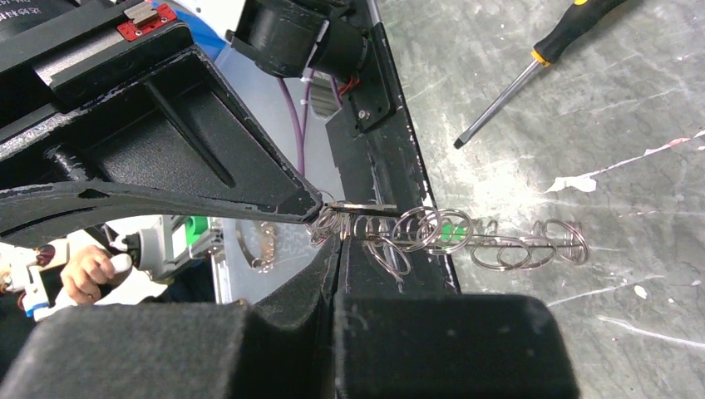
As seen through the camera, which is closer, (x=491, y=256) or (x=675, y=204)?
(x=675, y=204)

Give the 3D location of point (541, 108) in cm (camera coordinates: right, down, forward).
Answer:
(14.6, -7.1, 28.6)

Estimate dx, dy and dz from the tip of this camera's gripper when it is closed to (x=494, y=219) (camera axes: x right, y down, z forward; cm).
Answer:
(12.0, 0.0, 15.6)

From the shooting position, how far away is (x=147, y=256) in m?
0.897

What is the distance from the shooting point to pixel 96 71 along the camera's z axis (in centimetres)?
11.8

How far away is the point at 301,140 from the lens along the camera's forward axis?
0.529 meters

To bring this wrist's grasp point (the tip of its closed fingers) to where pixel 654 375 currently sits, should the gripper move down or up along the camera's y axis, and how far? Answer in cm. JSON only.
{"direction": "down", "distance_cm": 9.5}

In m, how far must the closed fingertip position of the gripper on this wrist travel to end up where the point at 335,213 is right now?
0.021

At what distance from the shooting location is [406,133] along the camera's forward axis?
0.387 metres

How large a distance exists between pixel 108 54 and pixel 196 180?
0.166 ft

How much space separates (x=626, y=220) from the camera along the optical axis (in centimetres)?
24.3

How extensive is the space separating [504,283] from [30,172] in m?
0.308

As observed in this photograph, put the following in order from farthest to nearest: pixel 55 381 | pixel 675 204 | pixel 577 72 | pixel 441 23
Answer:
pixel 441 23
pixel 577 72
pixel 675 204
pixel 55 381

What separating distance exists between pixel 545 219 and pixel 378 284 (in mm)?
237

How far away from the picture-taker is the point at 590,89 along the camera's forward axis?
261mm

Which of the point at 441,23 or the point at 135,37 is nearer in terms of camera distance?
the point at 135,37

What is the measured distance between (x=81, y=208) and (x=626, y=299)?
311 mm

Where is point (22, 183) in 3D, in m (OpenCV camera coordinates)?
(-0.117, -0.005, 0.124)

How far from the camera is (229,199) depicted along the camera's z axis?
0.459 feet

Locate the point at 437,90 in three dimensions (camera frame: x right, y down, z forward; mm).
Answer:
(79, -108, 362)

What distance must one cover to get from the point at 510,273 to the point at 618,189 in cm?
10.2

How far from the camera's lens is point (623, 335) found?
0.241 m

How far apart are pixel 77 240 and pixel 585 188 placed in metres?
1.061

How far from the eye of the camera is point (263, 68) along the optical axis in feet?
1.180

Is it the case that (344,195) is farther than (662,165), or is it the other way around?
(344,195)

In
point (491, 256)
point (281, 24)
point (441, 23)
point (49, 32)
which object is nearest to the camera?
point (49, 32)

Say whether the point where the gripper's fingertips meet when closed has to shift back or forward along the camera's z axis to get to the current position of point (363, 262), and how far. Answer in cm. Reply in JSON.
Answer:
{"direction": "back", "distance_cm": 4.0}
